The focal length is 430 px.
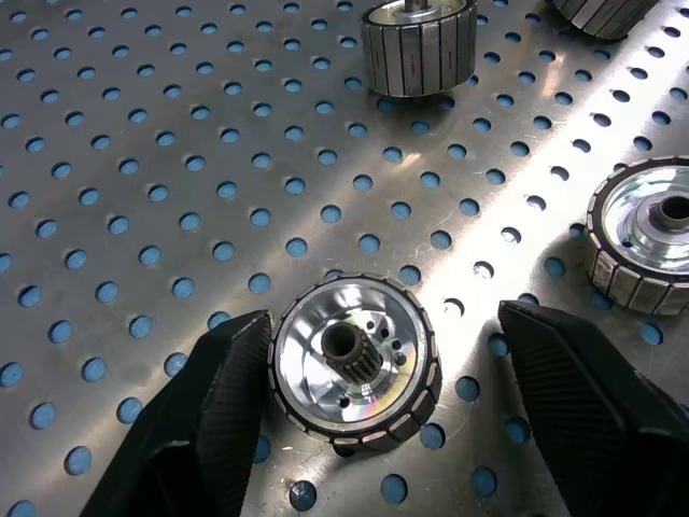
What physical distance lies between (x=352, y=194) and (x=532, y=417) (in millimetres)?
79

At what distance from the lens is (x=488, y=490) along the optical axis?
0.313ft

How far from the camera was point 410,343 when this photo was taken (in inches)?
3.67

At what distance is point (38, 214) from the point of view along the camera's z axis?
131 mm

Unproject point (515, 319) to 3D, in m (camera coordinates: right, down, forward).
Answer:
(0.041, 0.013, 0.098)

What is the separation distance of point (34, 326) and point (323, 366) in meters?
0.085

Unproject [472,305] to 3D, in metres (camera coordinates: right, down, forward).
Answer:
(0.035, 0.011, 0.115)

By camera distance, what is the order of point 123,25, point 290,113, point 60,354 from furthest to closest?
1. point 123,25
2. point 290,113
3. point 60,354

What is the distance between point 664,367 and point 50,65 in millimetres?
232

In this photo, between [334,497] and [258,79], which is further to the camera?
[258,79]

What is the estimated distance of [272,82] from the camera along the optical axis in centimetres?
15.3

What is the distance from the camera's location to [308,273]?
0.121 m

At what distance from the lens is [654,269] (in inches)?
3.86

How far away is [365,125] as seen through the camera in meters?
0.143

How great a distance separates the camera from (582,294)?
11.6 cm

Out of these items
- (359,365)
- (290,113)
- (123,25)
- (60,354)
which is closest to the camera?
(359,365)

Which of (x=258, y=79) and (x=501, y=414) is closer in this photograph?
(x=501, y=414)

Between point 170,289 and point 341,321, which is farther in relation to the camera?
point 170,289

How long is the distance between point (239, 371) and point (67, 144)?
0.375 feet

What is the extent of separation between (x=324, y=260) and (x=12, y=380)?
0.089 metres

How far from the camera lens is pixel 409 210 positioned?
0.129 metres

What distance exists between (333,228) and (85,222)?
78mm

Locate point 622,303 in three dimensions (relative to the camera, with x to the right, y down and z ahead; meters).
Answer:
(0.074, 0.010, 0.110)
